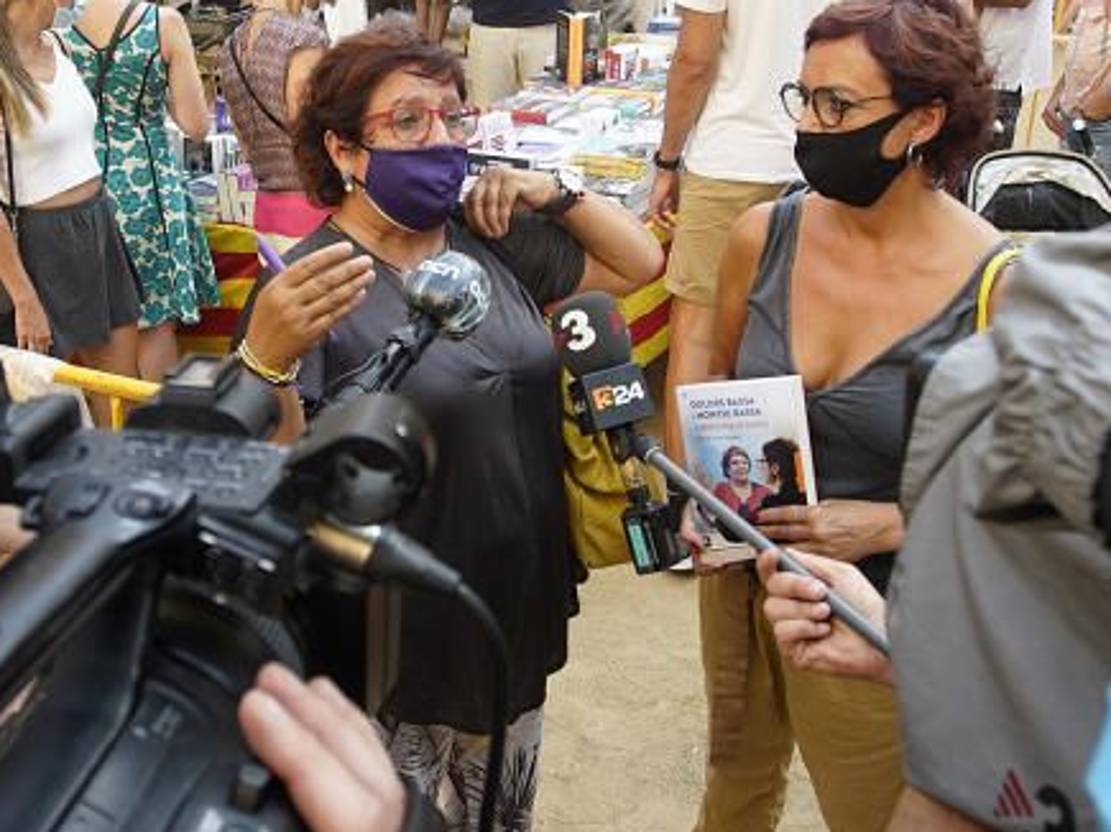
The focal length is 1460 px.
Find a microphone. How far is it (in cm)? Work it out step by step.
Position in the image: (632, 440)
Edges: (552, 317), (884, 654)
Apparent size = sqrt((884 - 552)^2 + (654 - 317)^2) = 473 px
Actual size: about 28.6 cm
Depth = focal length * actual size / apparent size = 1460 * 28.6 / 473 = 88.3 cm
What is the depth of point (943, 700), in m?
0.519
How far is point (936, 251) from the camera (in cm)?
96.1
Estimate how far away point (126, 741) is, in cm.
45.4
